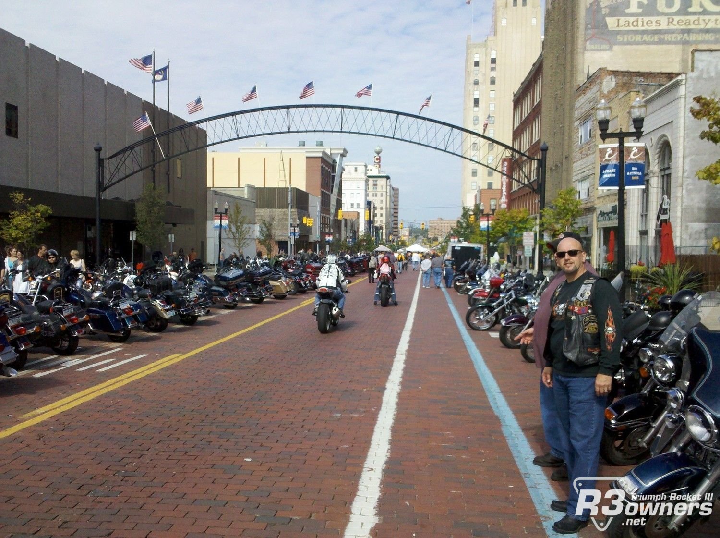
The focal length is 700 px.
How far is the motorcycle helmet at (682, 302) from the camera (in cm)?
672.3
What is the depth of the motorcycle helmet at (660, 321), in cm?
681.2
